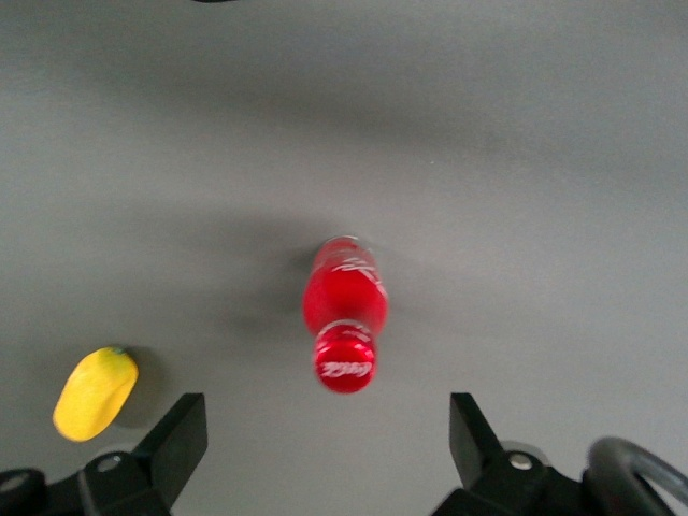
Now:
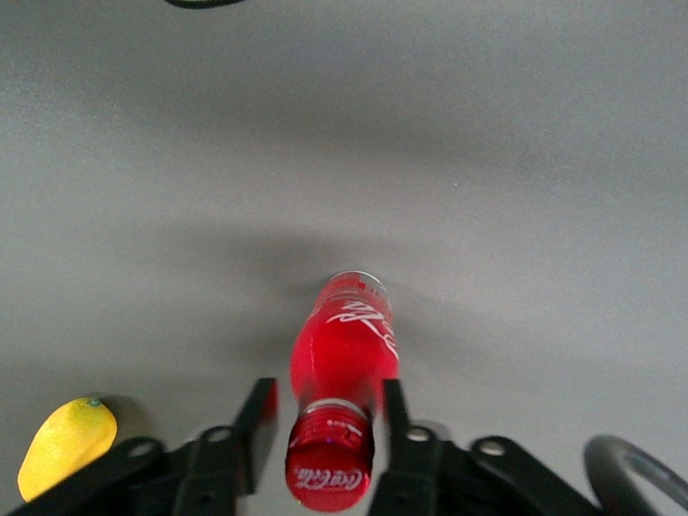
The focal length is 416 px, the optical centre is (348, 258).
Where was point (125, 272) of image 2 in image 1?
[143, 237]
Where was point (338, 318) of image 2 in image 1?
[340, 268]
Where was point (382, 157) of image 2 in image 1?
[370, 138]
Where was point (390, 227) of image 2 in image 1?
[377, 199]
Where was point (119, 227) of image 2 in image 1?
[138, 197]
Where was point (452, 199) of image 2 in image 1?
[429, 175]
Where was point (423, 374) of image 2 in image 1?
[402, 324]
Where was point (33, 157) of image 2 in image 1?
[58, 133]
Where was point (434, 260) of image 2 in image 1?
[413, 228]
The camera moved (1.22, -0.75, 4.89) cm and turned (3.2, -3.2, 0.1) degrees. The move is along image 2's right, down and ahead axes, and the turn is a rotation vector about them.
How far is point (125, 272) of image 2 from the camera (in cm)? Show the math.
Same point in image 1: (143, 237)
Lens distortion: small
Without the rotation = (143, 237) rotated by (-3.2, 3.2, -0.1) degrees = (171, 261)
Shift in x = 171 - 125 = 46 px
Pixels from centre = 171 - 348 = -177 px
Depth = (focal length * move right - pixels from centre * move ahead) / shift = (416 * 1.22 - (-177) * 4.89) / 46 = (507.52 - (-865.53)) / 46 = 1373.05 / 46 = 29.8 cm
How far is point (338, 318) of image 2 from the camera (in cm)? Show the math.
Same point in image 1: (340, 268)
Lens distortion: small
Without the rotation = (340, 268) rotated by (-3.2, 3.2, -0.1) degrees = (363, 291)
Shift in y = 291 - 318 = -27 px
Pixels from centre = 291 - 258 = 33 px
Depth = (focal length * move down - pixels from centre * move ahead) / shift = (416 * (-0.75) - 33 * 4.89) / (-27) = (-312 - 161.37) / (-27) = -473.37 / (-27) = 17.5 cm
